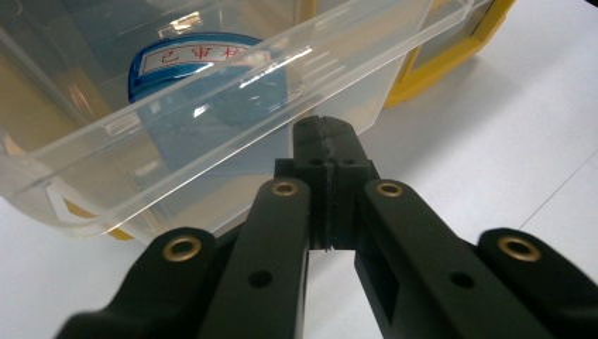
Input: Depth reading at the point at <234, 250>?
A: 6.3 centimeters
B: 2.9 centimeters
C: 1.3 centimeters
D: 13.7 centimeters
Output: A
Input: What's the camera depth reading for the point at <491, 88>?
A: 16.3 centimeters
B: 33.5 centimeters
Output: B
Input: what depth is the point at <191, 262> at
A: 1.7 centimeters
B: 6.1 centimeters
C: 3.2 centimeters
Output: B
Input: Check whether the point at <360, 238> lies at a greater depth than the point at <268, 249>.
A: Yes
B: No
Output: A
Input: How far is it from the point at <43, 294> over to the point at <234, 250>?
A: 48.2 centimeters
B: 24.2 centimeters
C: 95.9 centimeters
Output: B
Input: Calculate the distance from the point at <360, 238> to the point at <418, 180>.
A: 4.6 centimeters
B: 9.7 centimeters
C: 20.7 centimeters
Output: C
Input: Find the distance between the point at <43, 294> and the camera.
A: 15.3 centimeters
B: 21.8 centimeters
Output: B
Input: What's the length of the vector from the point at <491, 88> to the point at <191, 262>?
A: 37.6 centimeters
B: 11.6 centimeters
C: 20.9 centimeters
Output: A
